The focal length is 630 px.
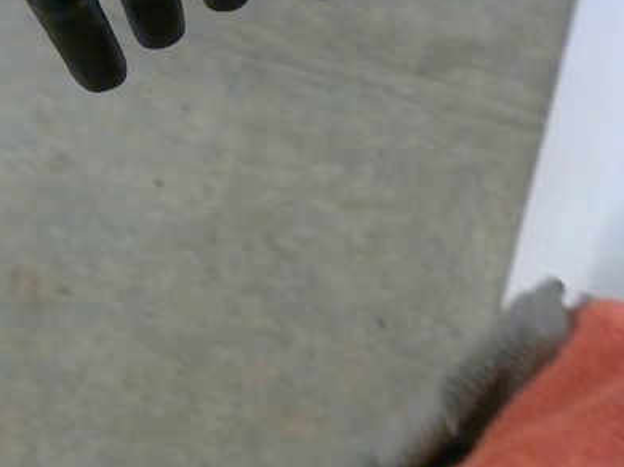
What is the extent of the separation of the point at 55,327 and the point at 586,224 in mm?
439

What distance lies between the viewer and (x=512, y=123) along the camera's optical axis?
544 mm

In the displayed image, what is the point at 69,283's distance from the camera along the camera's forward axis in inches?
21.83

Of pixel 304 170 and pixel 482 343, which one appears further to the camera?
pixel 304 170

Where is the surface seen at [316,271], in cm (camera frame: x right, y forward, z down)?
(0.4, 55.1, 3.3)

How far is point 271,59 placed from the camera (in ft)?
1.792

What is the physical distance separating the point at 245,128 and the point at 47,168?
17.4 cm

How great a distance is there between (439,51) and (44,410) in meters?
0.466

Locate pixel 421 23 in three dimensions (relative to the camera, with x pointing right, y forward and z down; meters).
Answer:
(0.096, 0.543, -0.184)

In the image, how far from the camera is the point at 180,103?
1.799 feet

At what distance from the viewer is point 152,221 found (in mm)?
552

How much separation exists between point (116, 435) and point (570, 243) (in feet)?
1.349

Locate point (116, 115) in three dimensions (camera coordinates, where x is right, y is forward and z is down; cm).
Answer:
(-16.8, 55.0, -10.1)

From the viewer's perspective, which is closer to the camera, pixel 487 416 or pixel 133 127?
pixel 487 416

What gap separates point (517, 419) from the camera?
10.82 inches

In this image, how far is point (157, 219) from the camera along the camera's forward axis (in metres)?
0.552

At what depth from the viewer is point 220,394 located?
21.88 inches

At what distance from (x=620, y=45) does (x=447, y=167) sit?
6.95 inches

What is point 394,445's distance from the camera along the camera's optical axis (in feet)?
0.951

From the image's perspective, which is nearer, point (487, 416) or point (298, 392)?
point (487, 416)

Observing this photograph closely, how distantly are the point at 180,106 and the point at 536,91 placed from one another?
31.2cm
